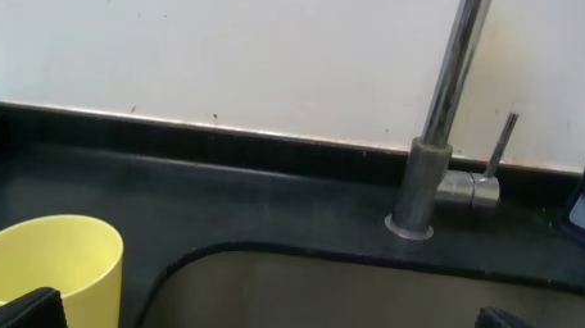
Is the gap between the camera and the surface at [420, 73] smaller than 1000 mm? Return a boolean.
true

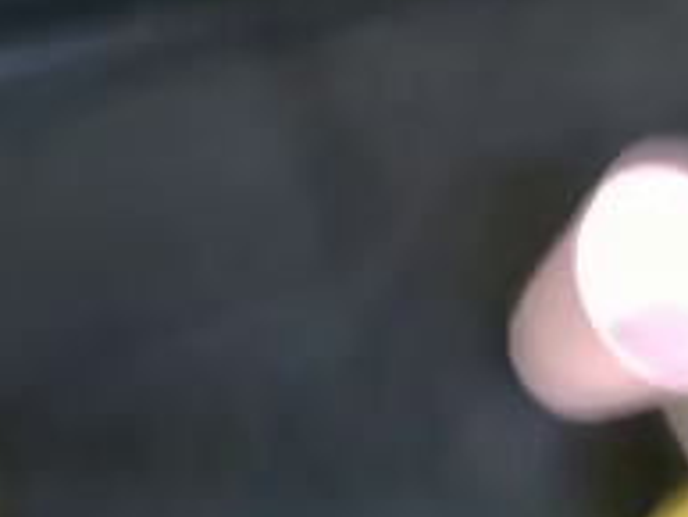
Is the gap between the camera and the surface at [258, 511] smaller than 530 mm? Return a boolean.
true

